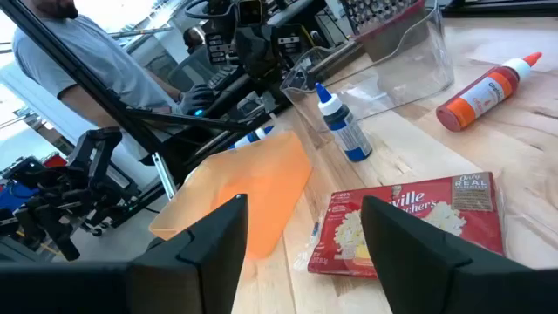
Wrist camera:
Q: Using clock directions with 12 straight ahead, is the orange cap at 532,58 nearer 9 o'clock or 3 o'clock for someone behind the camera facing the same way?
A: 3 o'clock.
Q: Nudging the bottle at 493,87 sideways with fingers on its left side in the camera's view: toward the gripper or away from the gripper?
A: Away from the gripper.
